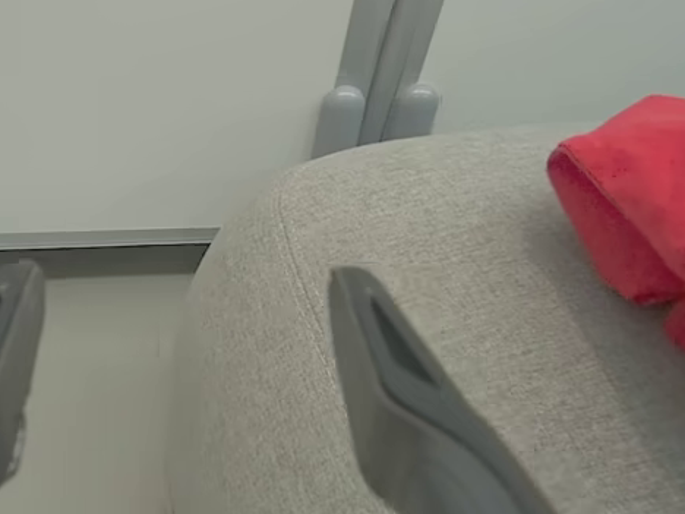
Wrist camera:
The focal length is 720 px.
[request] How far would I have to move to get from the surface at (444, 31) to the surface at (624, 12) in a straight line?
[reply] 16.1 centimeters
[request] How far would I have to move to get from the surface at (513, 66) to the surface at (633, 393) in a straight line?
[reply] 48.5 centimeters
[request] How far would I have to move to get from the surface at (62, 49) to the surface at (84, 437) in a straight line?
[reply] 32.7 centimeters
